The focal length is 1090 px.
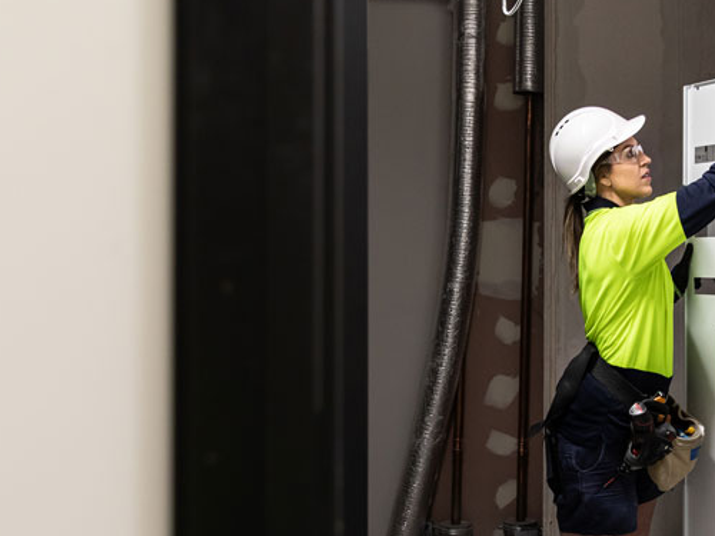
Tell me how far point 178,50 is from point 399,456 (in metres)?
4.05

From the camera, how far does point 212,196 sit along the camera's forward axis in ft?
1.96

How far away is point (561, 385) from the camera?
2.84 m

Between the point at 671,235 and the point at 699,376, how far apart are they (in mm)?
516

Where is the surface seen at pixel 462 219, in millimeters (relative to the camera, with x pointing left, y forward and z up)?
(-415, 4296, 191)

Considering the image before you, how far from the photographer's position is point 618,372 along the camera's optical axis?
2758mm

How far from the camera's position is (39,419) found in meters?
0.48

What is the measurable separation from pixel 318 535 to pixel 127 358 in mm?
142

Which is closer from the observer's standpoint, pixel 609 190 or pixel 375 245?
pixel 609 190

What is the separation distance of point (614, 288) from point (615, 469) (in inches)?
18.4

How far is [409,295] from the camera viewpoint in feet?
15.0

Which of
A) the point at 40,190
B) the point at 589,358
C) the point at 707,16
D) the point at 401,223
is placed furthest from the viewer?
the point at 401,223

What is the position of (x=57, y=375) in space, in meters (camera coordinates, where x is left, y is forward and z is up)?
(0.13, 0.49, -0.05)

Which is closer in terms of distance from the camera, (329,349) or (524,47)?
(329,349)

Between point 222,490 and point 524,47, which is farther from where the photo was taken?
point 524,47

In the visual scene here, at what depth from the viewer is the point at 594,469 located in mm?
2707

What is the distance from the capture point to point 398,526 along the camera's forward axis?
4350 millimetres

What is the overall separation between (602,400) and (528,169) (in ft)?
6.00

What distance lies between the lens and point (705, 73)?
3.87m

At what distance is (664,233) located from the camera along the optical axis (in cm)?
266

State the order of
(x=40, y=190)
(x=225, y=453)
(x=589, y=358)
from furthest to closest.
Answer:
1. (x=589, y=358)
2. (x=225, y=453)
3. (x=40, y=190)

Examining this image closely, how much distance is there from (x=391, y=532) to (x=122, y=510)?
3978 millimetres

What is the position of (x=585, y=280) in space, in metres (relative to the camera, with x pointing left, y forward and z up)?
(-0.61, 2.86, -0.03)
